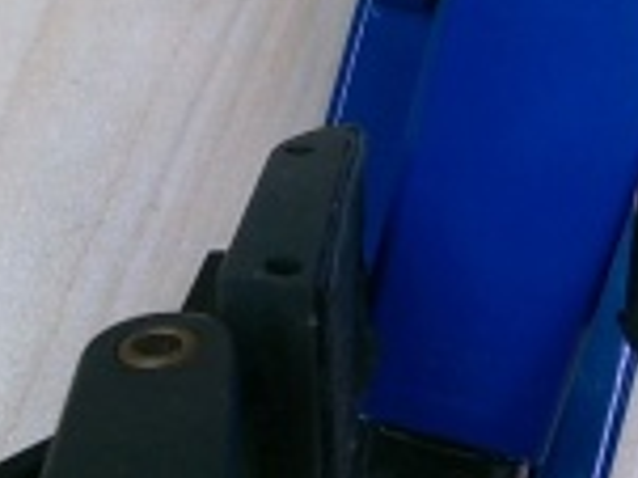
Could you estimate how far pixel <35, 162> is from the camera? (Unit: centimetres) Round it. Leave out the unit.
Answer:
15
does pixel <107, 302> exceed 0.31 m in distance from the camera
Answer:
No.
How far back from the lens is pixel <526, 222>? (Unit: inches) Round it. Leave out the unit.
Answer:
3
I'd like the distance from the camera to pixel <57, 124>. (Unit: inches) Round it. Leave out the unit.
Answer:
6
